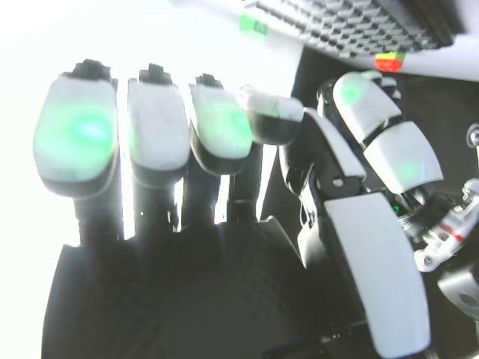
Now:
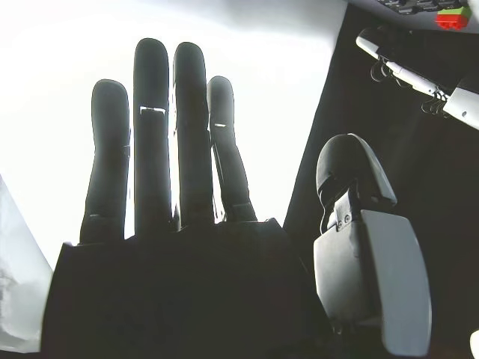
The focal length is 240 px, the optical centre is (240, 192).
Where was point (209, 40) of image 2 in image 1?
[175, 60]
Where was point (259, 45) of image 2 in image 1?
[224, 67]
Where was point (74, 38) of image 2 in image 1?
[36, 52]
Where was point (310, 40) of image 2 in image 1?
[274, 64]
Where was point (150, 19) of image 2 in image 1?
[115, 37]
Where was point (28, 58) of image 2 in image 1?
out of view
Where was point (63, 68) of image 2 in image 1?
[24, 80]
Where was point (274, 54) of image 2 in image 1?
[238, 75]
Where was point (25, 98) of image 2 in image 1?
out of view
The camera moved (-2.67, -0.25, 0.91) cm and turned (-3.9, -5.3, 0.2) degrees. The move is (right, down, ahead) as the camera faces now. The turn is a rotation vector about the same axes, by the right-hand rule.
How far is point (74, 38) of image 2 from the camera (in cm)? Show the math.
In image 1: (36, 52)
Lens distortion: too large to triangulate
Estimated depth ≈ 32.8 cm
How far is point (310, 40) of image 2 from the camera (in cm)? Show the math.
In image 1: (274, 64)
Lens distortion: too large to triangulate
Estimated depth ≈ 49.4 cm
